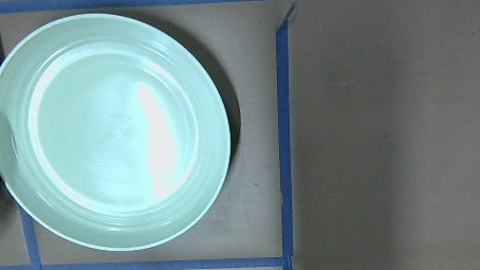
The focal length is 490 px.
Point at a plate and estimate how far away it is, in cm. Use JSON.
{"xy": [109, 132], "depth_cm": 41.6}
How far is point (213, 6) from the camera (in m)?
0.39
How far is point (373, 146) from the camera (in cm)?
42.3
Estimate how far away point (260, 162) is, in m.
0.43
